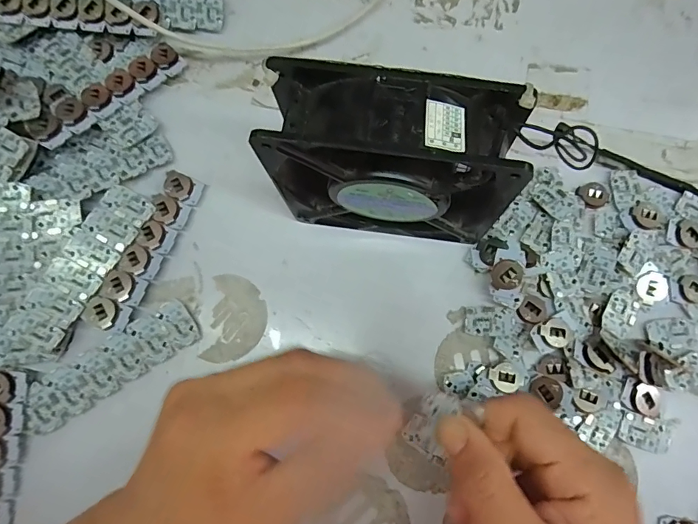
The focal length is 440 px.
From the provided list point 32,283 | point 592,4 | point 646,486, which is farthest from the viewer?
point 592,4

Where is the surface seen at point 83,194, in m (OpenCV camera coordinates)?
(-0.170, -0.044, 0.296)

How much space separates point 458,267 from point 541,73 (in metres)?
0.160

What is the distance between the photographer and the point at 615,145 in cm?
29.4

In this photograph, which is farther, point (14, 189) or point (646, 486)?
point (14, 189)

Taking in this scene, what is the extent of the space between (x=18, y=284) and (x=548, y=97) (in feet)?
1.204

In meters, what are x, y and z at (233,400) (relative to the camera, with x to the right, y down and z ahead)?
(-0.044, 0.053, 0.176)

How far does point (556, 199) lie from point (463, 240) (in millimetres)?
66

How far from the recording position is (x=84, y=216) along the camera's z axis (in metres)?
0.289

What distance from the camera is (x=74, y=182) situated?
0.977 feet

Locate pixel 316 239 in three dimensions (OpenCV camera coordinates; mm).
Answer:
(-21, -15, 294)

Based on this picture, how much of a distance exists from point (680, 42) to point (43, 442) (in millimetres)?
504

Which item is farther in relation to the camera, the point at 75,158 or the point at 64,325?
the point at 75,158

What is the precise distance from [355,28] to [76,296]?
262mm

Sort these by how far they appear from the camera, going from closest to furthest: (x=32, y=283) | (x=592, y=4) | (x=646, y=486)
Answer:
(x=646, y=486), (x=32, y=283), (x=592, y=4)

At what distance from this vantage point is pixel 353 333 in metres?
0.281

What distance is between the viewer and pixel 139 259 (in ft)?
0.944

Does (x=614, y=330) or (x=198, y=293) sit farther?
(x=198, y=293)

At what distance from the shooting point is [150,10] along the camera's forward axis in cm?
31.6

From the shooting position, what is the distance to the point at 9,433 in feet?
0.896

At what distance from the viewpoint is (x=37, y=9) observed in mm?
318

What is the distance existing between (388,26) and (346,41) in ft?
0.116

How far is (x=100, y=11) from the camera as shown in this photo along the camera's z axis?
1.040 feet
